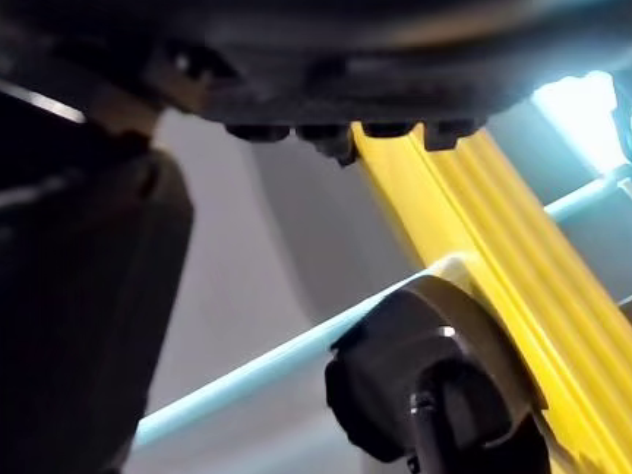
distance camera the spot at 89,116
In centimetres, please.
5.5 centimetres
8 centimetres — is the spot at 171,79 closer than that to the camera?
Yes
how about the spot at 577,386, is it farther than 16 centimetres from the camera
Yes
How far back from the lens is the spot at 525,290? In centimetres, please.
25.4 centimetres
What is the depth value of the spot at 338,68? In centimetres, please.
5.7 centimetres
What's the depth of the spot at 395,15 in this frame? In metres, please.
0.049 metres
